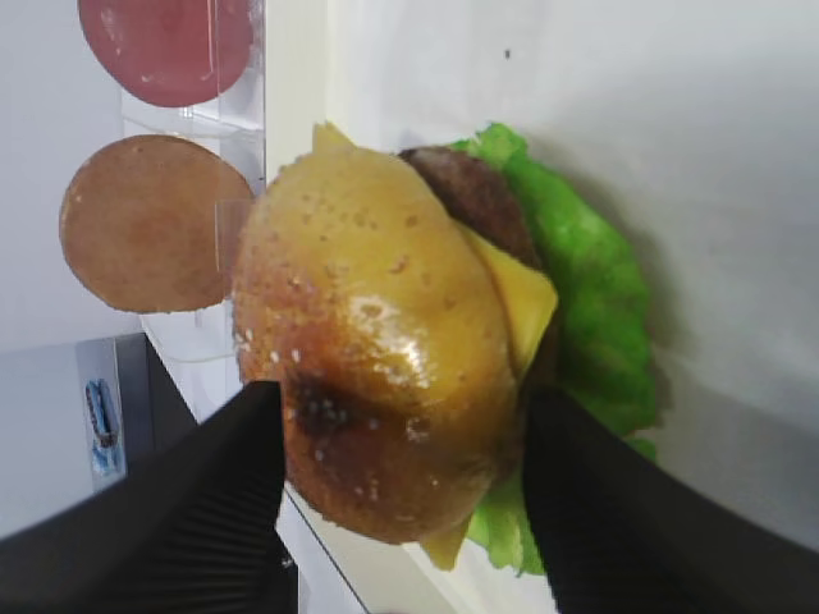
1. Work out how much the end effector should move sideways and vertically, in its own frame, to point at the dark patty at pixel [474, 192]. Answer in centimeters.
Right: 1.4 centimeters and up: 3.8 centimeters.
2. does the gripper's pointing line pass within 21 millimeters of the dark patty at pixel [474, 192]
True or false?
False
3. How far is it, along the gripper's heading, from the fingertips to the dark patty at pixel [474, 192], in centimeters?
Roughly 3.0 centimeters.
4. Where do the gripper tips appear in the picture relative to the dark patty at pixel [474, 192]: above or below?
Below.
